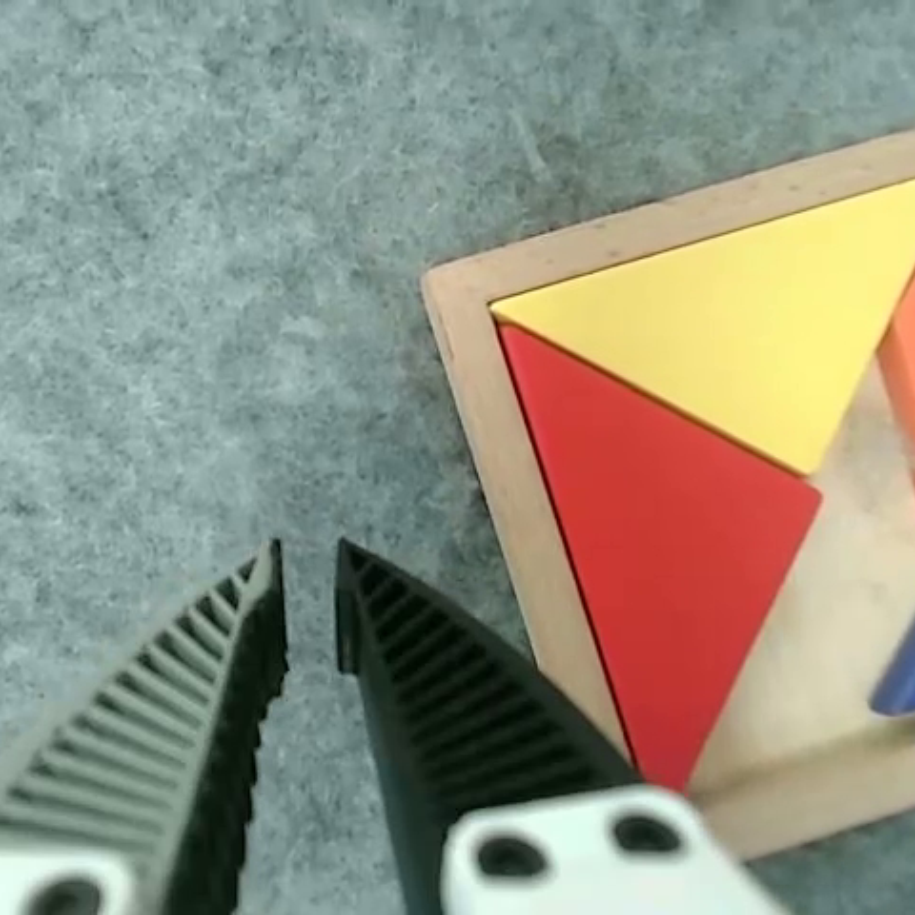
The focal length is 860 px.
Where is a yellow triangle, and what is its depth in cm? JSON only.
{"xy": [750, 328], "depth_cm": 16.7}
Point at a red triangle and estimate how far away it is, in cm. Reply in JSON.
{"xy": [681, 525], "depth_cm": 16.1}
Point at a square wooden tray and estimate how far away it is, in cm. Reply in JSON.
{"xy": [801, 763], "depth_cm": 16.2}
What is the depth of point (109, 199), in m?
0.173
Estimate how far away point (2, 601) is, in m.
0.164
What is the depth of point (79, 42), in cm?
17.7
